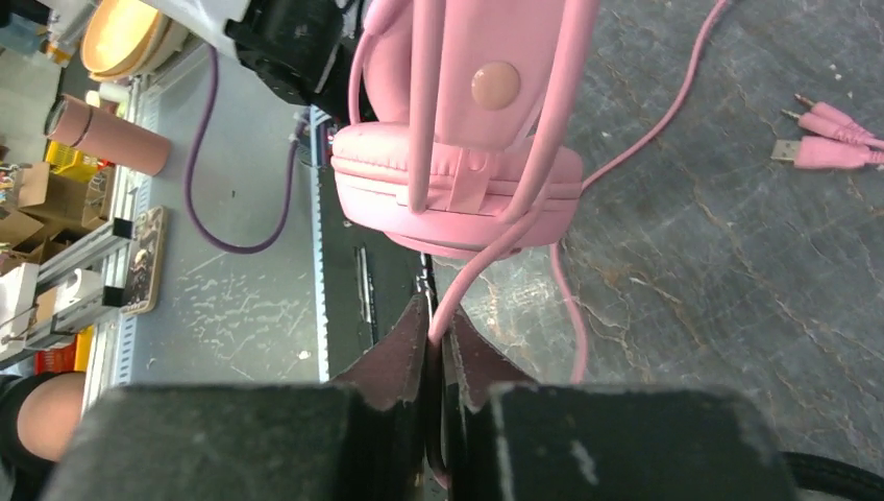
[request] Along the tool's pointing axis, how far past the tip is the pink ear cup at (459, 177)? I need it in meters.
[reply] Something like 0.022 meters.
